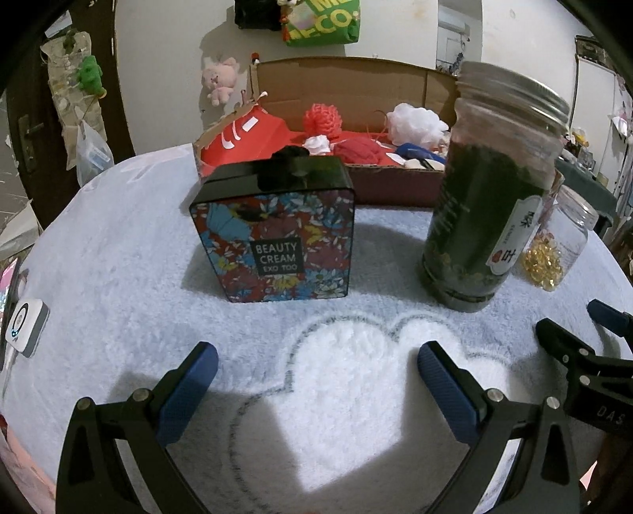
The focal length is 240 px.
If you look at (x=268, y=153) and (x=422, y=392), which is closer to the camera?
(x=422, y=392)

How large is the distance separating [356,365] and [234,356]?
0.190 feet

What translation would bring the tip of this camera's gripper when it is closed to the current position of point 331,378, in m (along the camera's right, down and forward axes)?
(0.006, 0.011, -0.030)

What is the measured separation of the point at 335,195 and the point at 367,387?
0.08 metres

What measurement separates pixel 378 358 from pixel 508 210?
0.09 m

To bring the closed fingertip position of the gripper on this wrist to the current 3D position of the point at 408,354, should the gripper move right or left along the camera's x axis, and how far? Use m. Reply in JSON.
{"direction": "right", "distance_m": 0.044}

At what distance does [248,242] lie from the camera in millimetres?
100

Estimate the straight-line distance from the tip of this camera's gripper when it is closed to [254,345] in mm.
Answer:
36

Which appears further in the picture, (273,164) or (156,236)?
(156,236)

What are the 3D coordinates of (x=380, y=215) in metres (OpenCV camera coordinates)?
(0.050, -0.046, 0.181)

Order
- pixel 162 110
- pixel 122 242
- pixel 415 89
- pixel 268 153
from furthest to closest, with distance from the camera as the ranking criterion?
pixel 162 110
pixel 415 89
pixel 268 153
pixel 122 242

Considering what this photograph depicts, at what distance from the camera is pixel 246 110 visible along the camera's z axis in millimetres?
260

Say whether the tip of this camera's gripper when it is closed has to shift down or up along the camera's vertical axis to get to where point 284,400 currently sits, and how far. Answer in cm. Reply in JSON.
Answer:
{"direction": "down", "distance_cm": 1.9}

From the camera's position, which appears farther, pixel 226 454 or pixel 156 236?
pixel 156 236

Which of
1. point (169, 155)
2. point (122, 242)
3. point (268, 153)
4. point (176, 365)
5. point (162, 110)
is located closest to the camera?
point (176, 365)

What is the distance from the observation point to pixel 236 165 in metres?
0.10

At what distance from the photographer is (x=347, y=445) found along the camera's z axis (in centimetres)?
7.9

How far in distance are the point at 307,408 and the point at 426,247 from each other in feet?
0.35

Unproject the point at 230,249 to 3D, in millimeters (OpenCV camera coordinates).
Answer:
(-38, -11, 101)

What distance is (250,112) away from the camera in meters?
0.28

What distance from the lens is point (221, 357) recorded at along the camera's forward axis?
10.7cm

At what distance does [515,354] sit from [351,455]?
10.5 centimetres

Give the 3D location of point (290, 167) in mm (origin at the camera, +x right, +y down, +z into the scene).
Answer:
(-12, -47, 100)

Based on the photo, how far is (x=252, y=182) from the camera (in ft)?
0.30

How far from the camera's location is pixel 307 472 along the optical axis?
0.07 metres

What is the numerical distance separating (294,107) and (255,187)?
1.119ft

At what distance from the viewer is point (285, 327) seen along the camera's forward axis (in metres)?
0.12
